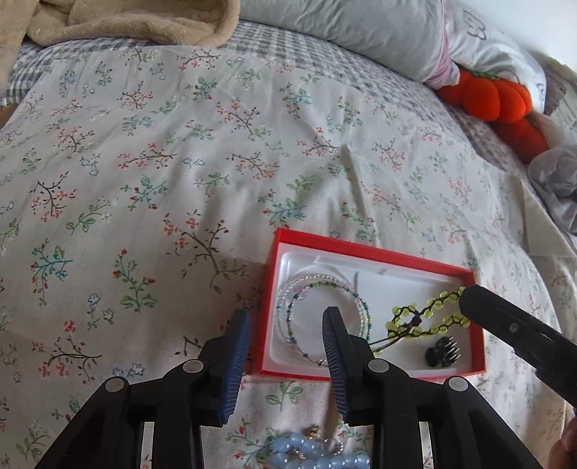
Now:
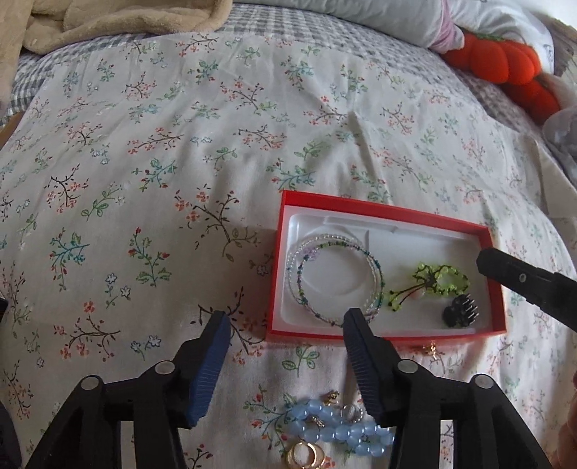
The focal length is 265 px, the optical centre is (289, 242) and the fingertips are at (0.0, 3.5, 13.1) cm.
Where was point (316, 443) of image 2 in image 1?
out of view
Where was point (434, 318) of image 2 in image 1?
[417, 359]
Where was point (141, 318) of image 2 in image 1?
[124, 344]
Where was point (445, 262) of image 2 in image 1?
[429, 304]
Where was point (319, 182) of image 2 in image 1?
[309, 217]
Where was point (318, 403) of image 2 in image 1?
[300, 437]
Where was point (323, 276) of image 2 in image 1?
[311, 315]
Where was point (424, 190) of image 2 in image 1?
[411, 230]
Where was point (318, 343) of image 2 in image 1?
[303, 381]
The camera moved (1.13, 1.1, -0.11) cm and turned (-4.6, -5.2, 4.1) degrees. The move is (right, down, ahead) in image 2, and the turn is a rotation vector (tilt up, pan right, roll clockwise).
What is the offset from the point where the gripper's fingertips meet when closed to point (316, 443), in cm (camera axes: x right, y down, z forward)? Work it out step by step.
In image 1: out of view, so can't triangulate
Depth ~ 15.2 cm
Right of the camera ~ 2.0 cm
Down from the camera ~ 14.7 cm
From the fingertips = (right, down, depth) - fingertips = (2.0, 14.7, 15.2) - (0.0, 3.5, 13.1) = (2.0, 11.2, 2.1) cm
Is that point where the fingertips would close? no
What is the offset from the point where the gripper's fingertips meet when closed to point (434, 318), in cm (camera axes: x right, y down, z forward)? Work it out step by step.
In image 1: (417, 359)
Lens distortion: too large to triangulate
Depth ~ 16.7 cm
Right of the camera ~ 10.6 cm
Down from the camera ~ 5.5 cm
From the fingertips = (right, down, depth) - fingertips = (10.6, 5.5, 16.7) - (0.0, 3.5, 13.1) = (10.6, 2.0, 3.6) cm
Is that point where the fingertips would close? no
